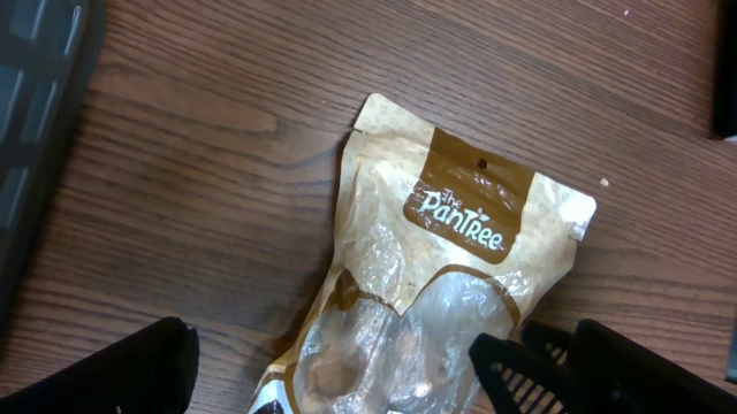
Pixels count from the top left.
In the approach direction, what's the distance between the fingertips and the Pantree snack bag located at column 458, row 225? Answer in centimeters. about 11 centimeters
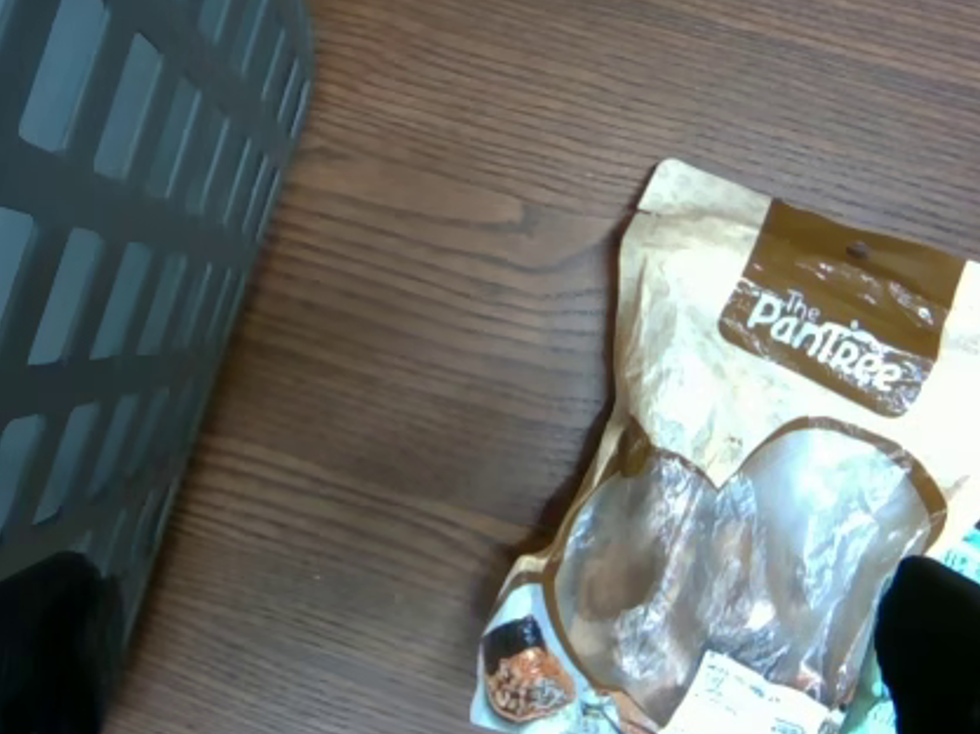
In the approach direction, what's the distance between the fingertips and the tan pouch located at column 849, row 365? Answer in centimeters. about 17 centimeters
